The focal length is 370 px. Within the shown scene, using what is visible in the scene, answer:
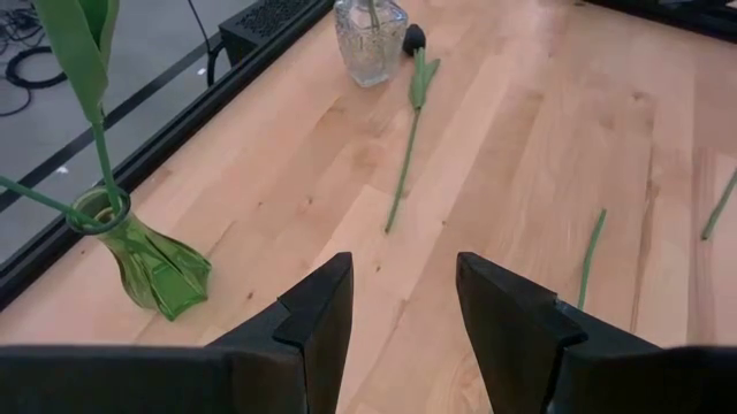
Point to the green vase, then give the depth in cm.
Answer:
(151,259), 27.4 cm

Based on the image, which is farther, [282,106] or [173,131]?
[282,106]

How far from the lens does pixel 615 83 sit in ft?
1.700

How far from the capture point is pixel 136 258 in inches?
10.39

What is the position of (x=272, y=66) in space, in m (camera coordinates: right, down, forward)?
(-0.133, -0.195, 0.501)

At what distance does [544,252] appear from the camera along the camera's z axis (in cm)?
36.8

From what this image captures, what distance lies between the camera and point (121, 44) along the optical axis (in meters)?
1.863

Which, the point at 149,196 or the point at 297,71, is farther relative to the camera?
the point at 297,71

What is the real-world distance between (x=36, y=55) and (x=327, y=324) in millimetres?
2463

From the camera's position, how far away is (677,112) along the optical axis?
19.33 inches

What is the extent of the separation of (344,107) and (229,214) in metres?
0.195

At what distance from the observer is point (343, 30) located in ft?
1.432

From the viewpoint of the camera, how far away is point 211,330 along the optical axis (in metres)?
0.313

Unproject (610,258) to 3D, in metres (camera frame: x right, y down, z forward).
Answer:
(0.239, 0.047, 0.369)

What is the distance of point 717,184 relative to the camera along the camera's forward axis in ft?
1.398

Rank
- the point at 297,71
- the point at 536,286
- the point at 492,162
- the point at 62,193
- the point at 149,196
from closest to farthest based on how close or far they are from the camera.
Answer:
the point at 536,286
the point at 149,196
the point at 492,162
the point at 297,71
the point at 62,193

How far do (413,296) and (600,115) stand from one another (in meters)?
0.357

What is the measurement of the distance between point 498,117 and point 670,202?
212 mm
